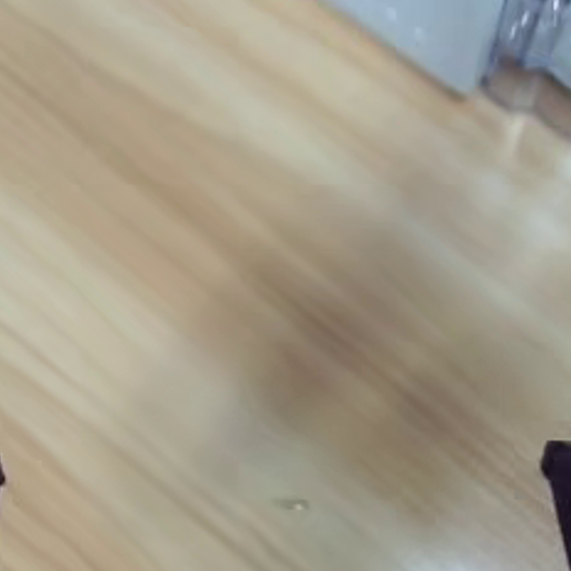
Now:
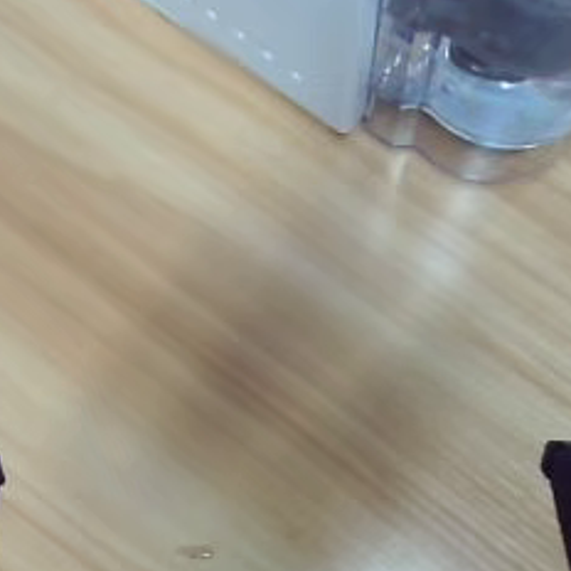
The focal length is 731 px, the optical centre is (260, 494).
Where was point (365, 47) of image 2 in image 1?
[494, 3]
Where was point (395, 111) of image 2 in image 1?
[517, 72]
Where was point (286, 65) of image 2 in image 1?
[409, 25]
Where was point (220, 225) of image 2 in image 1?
[332, 184]
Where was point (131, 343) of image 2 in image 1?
[239, 298]
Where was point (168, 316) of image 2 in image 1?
[276, 272]
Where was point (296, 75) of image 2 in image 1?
[418, 35]
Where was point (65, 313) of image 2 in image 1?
[177, 267]
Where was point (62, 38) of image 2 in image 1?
[189, 1]
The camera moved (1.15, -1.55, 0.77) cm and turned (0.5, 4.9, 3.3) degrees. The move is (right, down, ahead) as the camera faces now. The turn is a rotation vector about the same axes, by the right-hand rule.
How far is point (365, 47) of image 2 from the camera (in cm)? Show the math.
Match in image 1: (494, 3)
Lens distortion: small
With the camera's turn undone = (494, 3) rotated by (-0.5, -4.9, -3.3) degrees = (398, 12)
Shift in y = 12 - 47 = -35 px
Pixels from centre = 12 - 494 = -482 px
Depth = (focal length * move down - pixels from centre * move ahead) / shift = (731 * (-1.55) - (-482) * 0.77) / (-35) = (-1133.05 - (-371.14)) / (-35) = -761.91 / (-35) = 21.8 cm
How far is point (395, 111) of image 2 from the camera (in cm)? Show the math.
Match in image 1: (517, 72)
Lens distortion: small
With the camera's turn undone = (517, 72) rotated by (-0.5, -4.9, -3.3) degrees = (424, 79)
Shift in y = 79 - 111 = -32 px
Pixels from centre = 79 - 494 = -415 px
Depth = (focal length * move down - pixels from centre * move ahead) / shift = (731 * (-1.55) - (-415) * 0.77) / (-32) = (-1133.05 - (-319.55)) / (-32) = -813.5 / (-32) = 25.4 cm
